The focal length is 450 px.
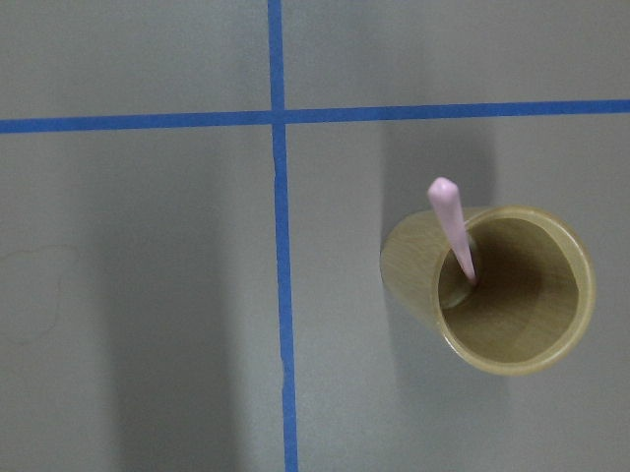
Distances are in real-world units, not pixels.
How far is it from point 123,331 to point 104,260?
5.5 centimetres

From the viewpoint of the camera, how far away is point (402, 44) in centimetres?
33.5

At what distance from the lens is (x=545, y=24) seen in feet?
1.103

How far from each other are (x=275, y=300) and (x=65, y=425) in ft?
0.604

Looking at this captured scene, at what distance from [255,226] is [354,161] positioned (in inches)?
3.47

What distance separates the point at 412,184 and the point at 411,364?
13.6cm

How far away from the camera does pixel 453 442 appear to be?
34.8 cm

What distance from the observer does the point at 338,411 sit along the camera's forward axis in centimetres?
34.5

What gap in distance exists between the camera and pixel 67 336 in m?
0.339

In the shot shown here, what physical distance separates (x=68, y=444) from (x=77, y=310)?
4.06 inches

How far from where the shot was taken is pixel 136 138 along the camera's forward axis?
334 mm

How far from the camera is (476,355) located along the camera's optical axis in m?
0.221

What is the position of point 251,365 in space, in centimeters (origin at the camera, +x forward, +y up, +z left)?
(34.2, -9.8, 4.9)

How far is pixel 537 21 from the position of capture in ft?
1.103

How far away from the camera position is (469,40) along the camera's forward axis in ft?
1.101

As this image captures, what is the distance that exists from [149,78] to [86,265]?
0.477ft

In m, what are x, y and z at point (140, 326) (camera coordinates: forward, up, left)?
(0.340, -0.069, 0.131)

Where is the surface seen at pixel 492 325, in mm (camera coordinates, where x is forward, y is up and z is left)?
(277, -56, -107)
